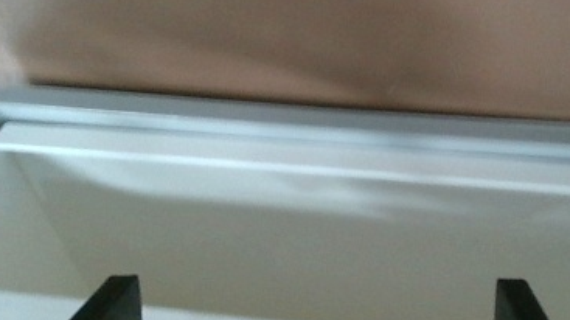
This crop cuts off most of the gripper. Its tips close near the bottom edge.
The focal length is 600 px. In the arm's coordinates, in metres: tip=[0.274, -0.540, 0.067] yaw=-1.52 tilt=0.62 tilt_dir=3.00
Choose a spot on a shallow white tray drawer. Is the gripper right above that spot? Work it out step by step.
Shallow white tray drawer: at (351, 128)
Where the gripper would land: (318, 311)
Gap right in the image ~ 0.000 m
Gap up in the image ~ 0.007 m
Image right, in the arm's axes = (cos(yaw), sin(yaw)) = (cos(-1.52), sin(-1.52)) = (0.051, -0.999)
Image up, in the arm's axes = (-sin(yaw), cos(yaw)) = (0.999, 0.051)
Move = gap right * image right + gap up * image up = 0.000 * (0.051, -0.999) + 0.007 * (0.999, 0.051) = (0.007, 0.000) m
Target = tip + move = (0.274, -0.540) + (0.007, 0.000) = (0.281, -0.540) m
Length of the move = sqrt(0.007**2 + 0.000**2) = 0.007 m
Lined up (within 0.02 m)? 0.007 < 0.02, so yes
